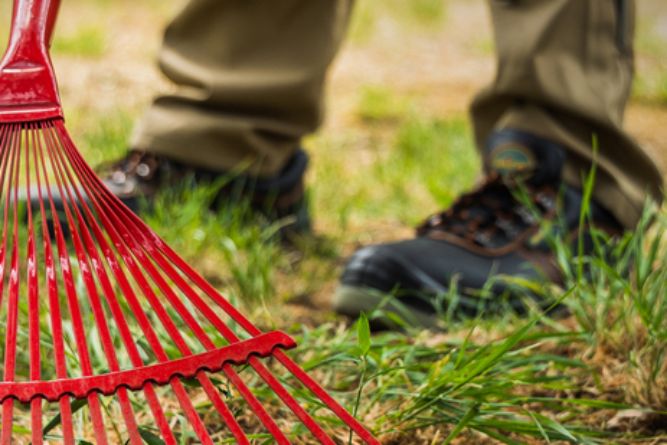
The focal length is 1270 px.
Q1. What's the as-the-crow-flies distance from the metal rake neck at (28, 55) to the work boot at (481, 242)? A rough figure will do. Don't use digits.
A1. Forty-six centimetres.

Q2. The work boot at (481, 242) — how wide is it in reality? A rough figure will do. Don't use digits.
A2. Eleven centimetres.

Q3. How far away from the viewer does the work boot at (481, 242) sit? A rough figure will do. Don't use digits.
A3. One hundred ten centimetres.

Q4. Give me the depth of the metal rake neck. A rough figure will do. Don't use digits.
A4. Eighty-four centimetres.

